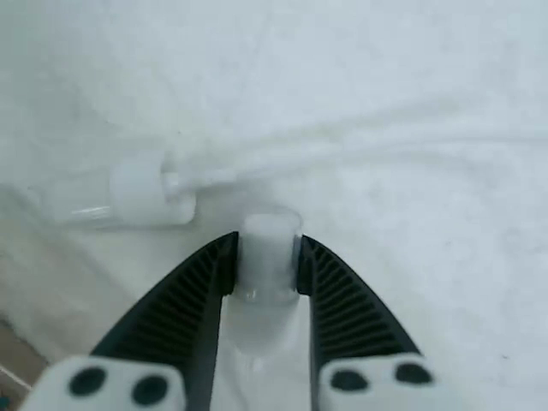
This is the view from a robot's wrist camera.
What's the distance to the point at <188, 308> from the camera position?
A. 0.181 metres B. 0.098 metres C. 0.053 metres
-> B
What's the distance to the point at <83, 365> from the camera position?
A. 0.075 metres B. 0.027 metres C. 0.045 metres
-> A
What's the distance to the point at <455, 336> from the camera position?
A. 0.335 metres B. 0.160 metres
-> B
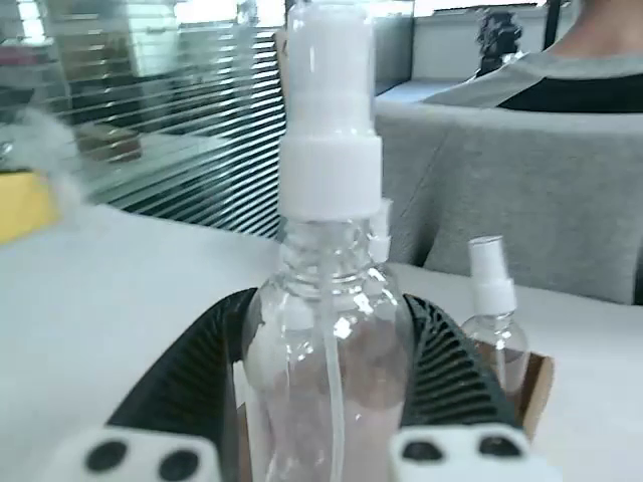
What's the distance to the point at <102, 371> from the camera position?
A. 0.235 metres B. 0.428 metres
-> B
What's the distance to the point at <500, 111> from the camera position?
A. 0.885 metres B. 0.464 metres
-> B
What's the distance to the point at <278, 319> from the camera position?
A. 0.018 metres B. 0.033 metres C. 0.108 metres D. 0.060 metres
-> C
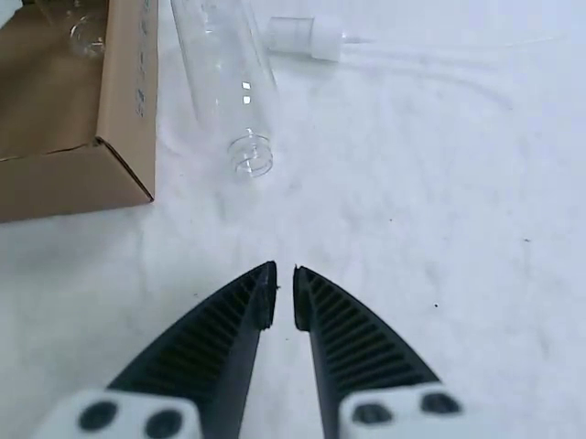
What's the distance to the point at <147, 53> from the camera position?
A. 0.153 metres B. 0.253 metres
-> B
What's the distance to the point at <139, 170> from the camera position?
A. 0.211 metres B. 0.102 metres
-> A
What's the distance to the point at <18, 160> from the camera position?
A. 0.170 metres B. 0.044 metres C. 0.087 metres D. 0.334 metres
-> A
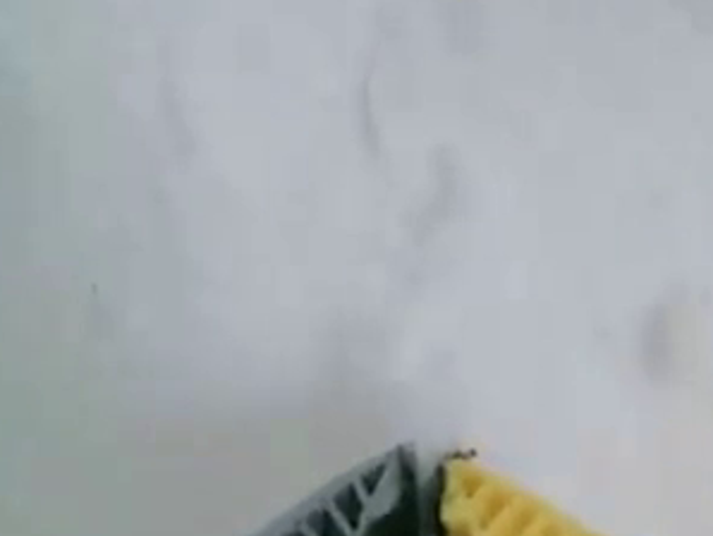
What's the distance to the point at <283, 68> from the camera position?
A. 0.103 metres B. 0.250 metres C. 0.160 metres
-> C
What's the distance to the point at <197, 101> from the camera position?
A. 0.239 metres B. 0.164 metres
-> B
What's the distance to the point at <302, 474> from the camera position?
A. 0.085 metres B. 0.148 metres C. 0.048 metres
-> B
